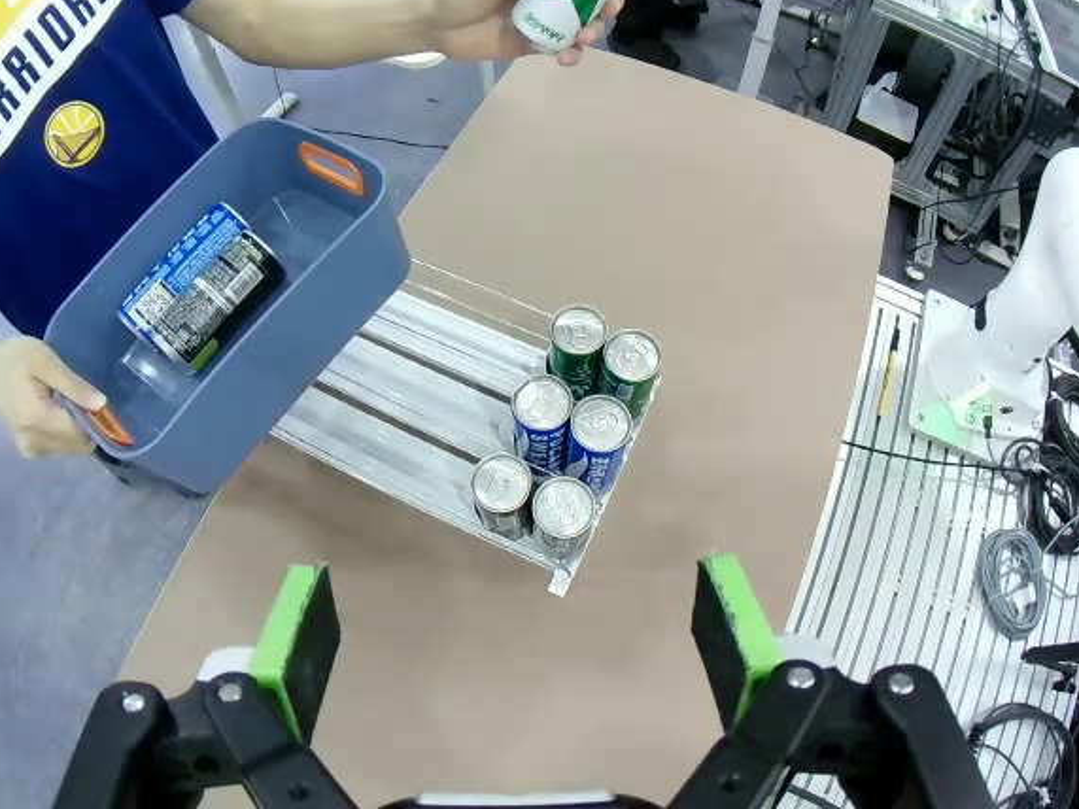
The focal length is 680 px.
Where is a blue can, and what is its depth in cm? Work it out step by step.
Location: (541, 403)
Endpoints: (514, 426), (567, 426)
Apparent size = 567 - 514 = 53 px
Physical size ≈ 4.4 cm
Depth = focal length × physical size / apparent size = 680 × 4.4 / 53 = 56.5 cm
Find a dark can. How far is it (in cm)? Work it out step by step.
Location: (633, 354)
Endpoints: (617, 397), (644, 330)
Apparent size = √((644 - 617)² + (397 - 330)²) = 72 px
Physical size ≈ 6.4 cm
Depth = focal length × physical size / apparent size = 680 × 6.4 / 72 = 60.4 cm
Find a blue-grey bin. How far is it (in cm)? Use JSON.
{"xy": [318, 184], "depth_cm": 57.3}
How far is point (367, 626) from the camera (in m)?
0.62
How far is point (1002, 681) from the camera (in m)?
0.66
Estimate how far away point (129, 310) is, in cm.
49.0
